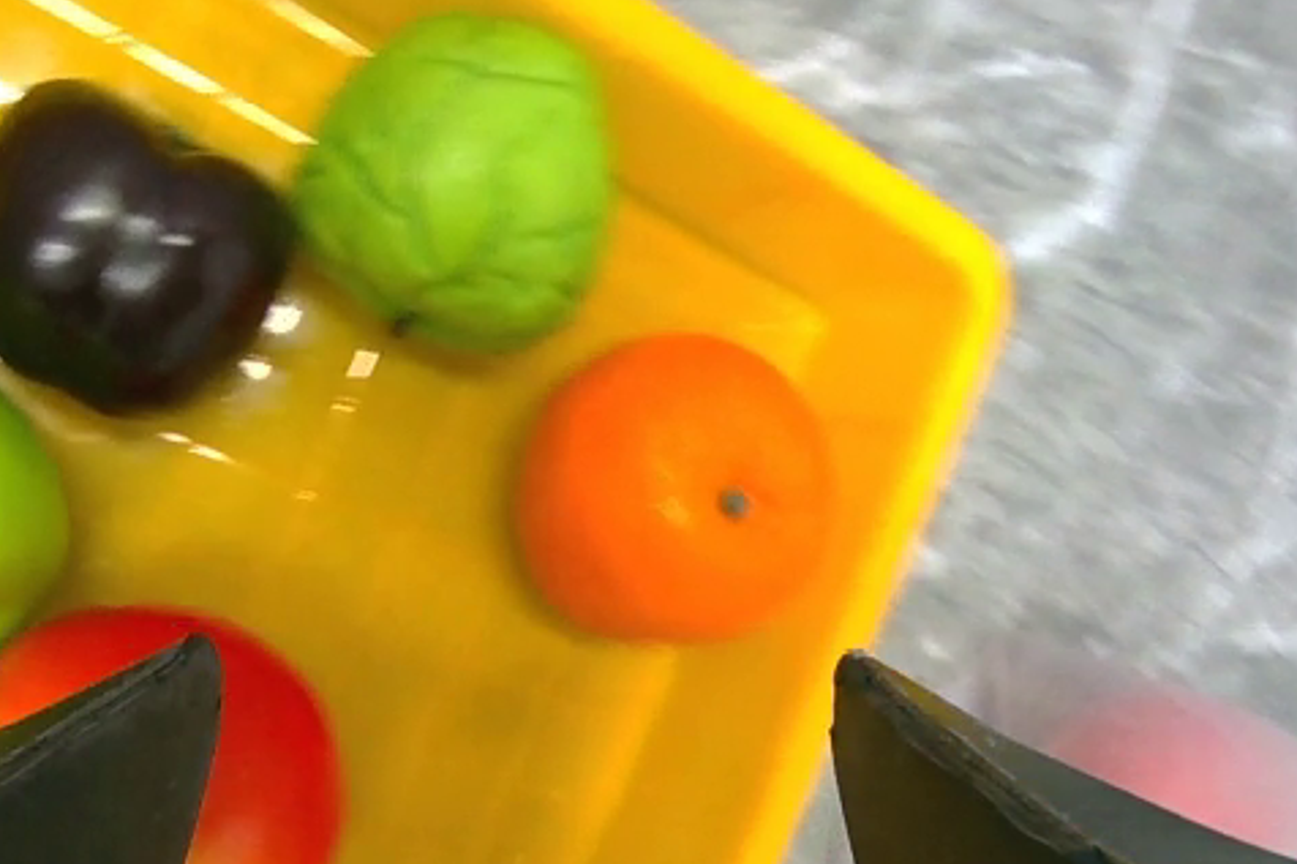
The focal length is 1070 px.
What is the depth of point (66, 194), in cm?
18.9
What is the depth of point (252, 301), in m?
0.212
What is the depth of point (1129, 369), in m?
0.361
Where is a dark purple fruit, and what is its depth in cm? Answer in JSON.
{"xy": [121, 282], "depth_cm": 19.4}
